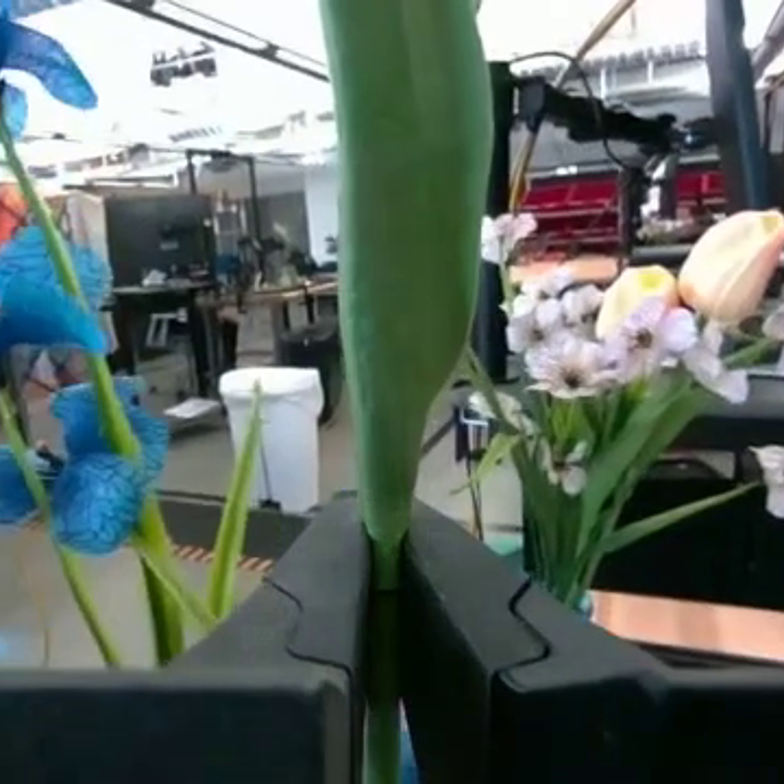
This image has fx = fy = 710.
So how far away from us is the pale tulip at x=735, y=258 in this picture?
Around 0.295 meters.
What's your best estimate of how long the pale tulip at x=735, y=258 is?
Around 0.048 meters.
